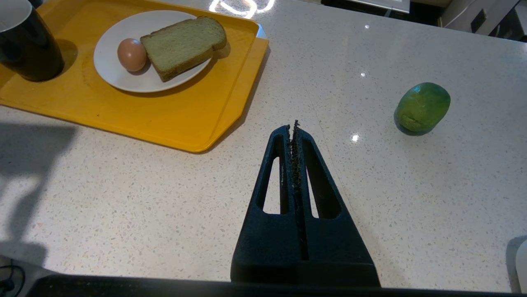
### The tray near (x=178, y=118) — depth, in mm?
385 millimetres or so.

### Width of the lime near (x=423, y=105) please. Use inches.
It's about 2.2 inches across.

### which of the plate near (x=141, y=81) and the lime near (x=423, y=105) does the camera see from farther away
Looks like the plate.

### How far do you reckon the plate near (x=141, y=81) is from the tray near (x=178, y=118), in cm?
Close to 9.1 centimetres.

